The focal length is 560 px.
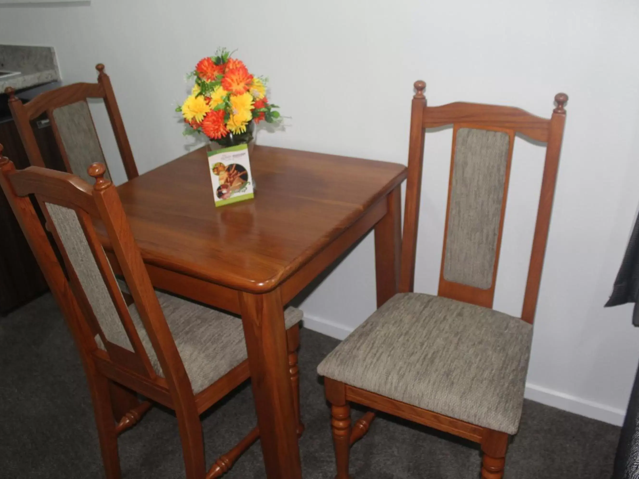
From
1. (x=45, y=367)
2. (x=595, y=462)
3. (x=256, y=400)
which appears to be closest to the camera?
(x=256, y=400)

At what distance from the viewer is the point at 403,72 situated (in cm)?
174

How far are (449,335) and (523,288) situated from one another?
48cm

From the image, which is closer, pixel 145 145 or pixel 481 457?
pixel 481 457

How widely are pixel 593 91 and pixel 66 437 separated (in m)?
1.98

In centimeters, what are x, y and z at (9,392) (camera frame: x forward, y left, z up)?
(217, 119, -59)

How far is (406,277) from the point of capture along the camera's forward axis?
1.74 m

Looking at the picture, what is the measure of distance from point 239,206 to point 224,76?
0.36m

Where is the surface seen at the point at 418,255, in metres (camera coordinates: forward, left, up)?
(1.99, -0.35, -0.06)

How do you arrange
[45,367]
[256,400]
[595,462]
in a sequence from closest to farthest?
1. [256,400]
2. [595,462]
3. [45,367]

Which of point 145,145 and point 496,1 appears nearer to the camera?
point 496,1

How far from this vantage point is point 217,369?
1.46m

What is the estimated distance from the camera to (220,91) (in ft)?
4.77

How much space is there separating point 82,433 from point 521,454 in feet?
4.84

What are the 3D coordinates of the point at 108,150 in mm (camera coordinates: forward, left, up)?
(2658, 992, 418)

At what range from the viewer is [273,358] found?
52.9 inches

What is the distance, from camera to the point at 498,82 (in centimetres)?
160

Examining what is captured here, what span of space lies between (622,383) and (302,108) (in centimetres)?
140

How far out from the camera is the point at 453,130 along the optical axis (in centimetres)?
161

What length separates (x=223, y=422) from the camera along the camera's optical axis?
197 centimetres

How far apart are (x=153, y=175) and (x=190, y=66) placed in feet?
1.80

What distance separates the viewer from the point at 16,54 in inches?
107

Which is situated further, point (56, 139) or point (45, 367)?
point (45, 367)
